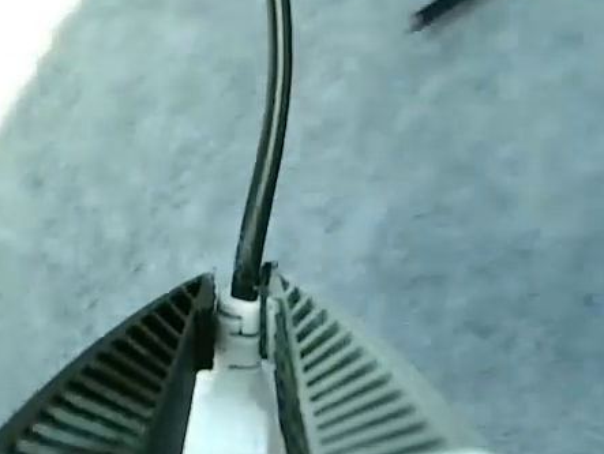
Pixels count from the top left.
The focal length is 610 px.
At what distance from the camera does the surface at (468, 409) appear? Roughly 25.9 cm.
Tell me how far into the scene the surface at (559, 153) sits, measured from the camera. Roughly 21.6 cm.
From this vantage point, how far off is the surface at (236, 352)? Roughly 12.8 cm.
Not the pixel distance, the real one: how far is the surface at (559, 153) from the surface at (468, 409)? Roughly 11.0 cm.
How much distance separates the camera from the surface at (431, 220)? Roughly 22.7 cm.
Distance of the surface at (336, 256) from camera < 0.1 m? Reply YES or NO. NO.
